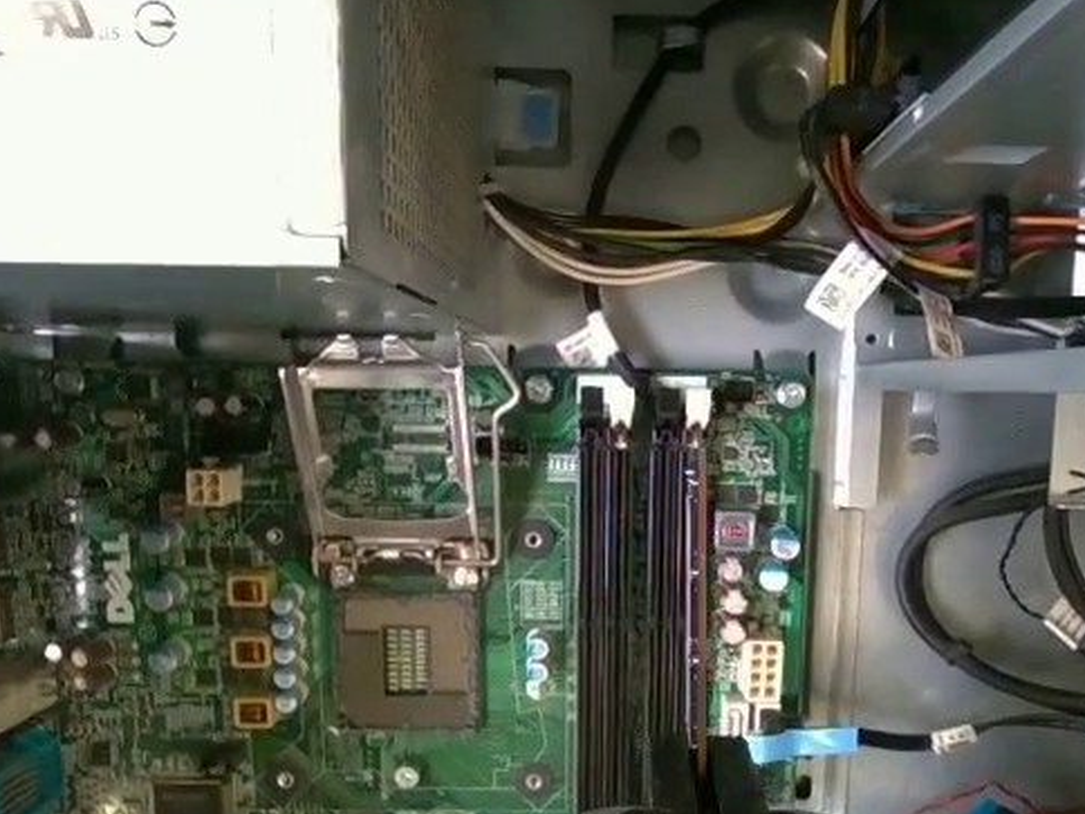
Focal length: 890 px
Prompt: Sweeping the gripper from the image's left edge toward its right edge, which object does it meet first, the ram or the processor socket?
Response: The processor socket.

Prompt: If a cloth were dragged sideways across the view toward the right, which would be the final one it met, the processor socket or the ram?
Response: The ram.

